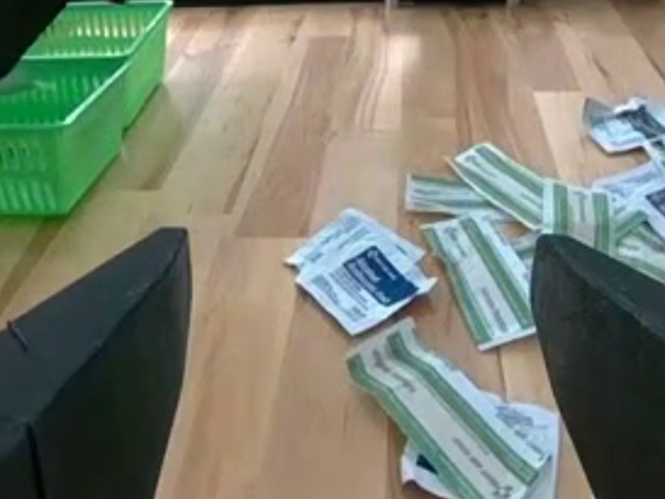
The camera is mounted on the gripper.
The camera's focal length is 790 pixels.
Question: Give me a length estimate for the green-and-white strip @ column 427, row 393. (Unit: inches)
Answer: 3.4

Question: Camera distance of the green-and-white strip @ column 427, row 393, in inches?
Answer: 11.9

